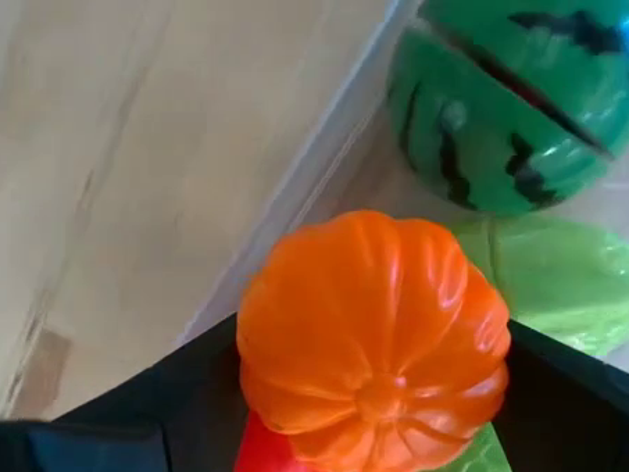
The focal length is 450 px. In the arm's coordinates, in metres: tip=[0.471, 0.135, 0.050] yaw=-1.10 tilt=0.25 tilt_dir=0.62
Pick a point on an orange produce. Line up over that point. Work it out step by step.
Orange produce: at (370, 340)
Where the gripper would land: (369, 329)
Error right in the picture ≈ -0.002 m
Error up in the picture ≈ 0.008 m (measured in the arm's xy plane; from this camera angle, the point appears below the landing spot)
Picture right, in the arm's axes = (cos(yaw), sin(yaw)) = (cos(-1.10), sin(-1.10)) = (0.454, -0.891)
Picture up, in the arm's axes = (-sin(yaw), cos(yaw)) = (0.891, 0.454)
Move = error right * picture right + error up * picture up = -0.002 * (0.454, -0.891) + 0.008 * (0.891, 0.454) = (0.006, 0.005) m
New position = tip + move = (0.471, 0.135) + (0.006, 0.005) = (0.477, 0.140) m
Length of the move = sqrt(0.006^2 + 0.005^2) = 0.008 m
Already lined up (within 0.02 m)? 0.008 < 0.02, so yes
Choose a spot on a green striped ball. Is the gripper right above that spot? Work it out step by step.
Green striped ball: at (526, 96)
Where the gripper would land: (369, 329)
Error right in the picture ≈ 0.033 m
Error up in the picture ≈ 0.053 m
Picture right, in the arm's axes = (cos(yaw), sin(yaw)) = (cos(-1.10), sin(-1.10)) = (0.454, -0.891)
Picture up, in the arm's axes = (-sin(yaw), cos(yaw)) = (0.891, 0.454)
Move = error right * picture right + error up * picture up = 0.033 * (0.454, -0.891) + 0.053 * (0.891, 0.454) = (0.062, -0.005) m
New position = tip + move = (0.471, 0.135) + (0.062, -0.005) = (0.533, 0.130) m
Length of the move = sqrt(0.062^2 + (-0.005)^2) = 0.062 m
Lined up (within 0.02 m)? 0.062 >= 0.02, so no
